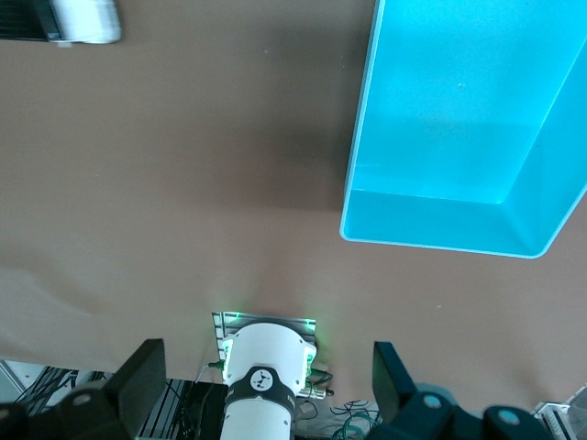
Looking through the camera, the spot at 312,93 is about 41.8cm away.
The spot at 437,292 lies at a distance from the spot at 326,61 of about 41.6cm.
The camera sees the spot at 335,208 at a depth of 51.1cm.
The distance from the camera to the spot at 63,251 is 60.5cm.
